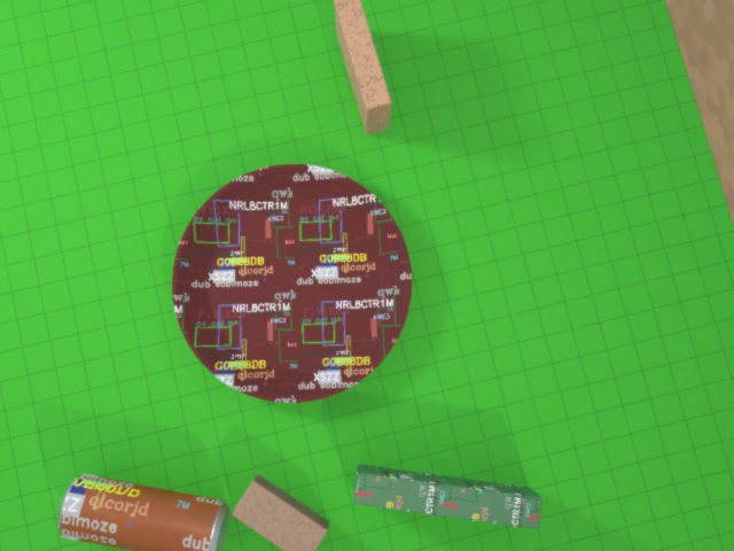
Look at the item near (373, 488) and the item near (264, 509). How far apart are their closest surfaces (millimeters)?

About 33 mm

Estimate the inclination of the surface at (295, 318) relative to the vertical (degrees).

About 90 deg

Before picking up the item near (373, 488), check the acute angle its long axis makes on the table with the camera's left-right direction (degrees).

About 8 deg

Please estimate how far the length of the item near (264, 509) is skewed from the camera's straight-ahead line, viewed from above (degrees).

About 59 deg

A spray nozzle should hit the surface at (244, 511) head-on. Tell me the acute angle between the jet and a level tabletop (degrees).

About 90 deg

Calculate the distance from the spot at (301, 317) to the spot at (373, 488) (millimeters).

About 165 mm

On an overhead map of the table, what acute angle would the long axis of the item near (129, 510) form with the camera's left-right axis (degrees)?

About 10 deg

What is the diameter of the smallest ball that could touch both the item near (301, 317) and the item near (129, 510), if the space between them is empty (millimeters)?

About 91 mm

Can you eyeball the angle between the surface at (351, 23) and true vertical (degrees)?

About 90 deg

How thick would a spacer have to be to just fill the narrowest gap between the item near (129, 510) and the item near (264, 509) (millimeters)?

About 4 mm

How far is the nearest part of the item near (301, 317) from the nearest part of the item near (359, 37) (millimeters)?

About 48 mm

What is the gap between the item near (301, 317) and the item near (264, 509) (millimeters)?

About 67 mm

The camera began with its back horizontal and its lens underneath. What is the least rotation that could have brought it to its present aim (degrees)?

About 6 deg

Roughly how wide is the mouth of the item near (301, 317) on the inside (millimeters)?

About 209 mm

